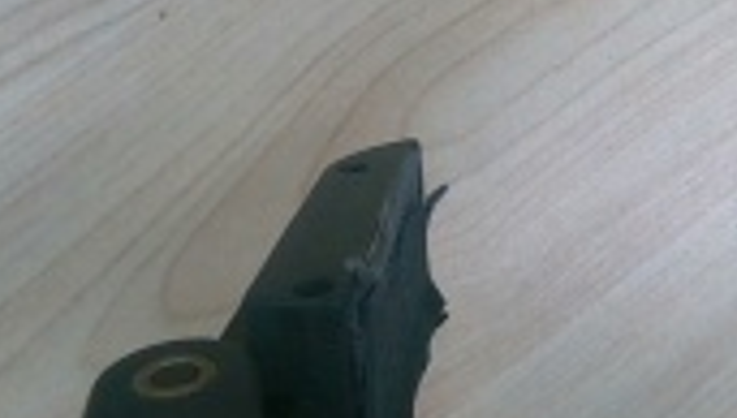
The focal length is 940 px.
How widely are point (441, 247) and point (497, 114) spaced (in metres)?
0.028

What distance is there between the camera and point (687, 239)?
186 millimetres

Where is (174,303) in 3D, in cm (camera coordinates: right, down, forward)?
(-3.3, 1.7, 17.5)

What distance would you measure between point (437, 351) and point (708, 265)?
0.060m

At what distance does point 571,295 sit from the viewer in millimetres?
184

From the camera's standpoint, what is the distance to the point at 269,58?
0.175m

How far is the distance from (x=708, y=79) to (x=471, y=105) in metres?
0.051

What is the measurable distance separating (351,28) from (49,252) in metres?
0.065

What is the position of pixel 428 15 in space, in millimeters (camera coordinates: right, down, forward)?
(12, -36, 178)

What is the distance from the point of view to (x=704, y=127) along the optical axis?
186mm

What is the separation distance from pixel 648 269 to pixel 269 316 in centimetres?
12.2

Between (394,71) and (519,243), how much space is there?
41mm

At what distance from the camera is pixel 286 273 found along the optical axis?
0.087 meters

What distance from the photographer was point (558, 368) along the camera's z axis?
0.184m

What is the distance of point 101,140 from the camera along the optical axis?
0.172m

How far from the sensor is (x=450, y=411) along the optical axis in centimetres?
18.2

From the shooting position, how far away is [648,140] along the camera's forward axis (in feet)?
0.604

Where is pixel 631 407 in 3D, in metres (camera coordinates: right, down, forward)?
(0.054, 0.041, 0.186)
